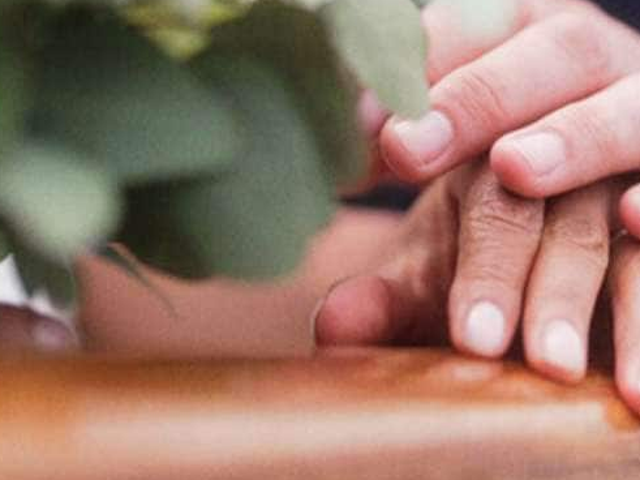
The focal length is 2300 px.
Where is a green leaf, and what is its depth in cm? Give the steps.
Position in the image: (243, 195)
Endpoints: (185, 275), (292, 101)
Apparent span = √((292 - 185)² + (275 - 101)²) = 204 px
Physical span ≈ 3.9 cm
Distance = focal length × physical span / apparent span = 2300 × 3.9 / 204 = 44.0 cm
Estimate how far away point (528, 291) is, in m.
0.576
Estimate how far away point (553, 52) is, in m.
0.649
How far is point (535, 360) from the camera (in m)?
0.527
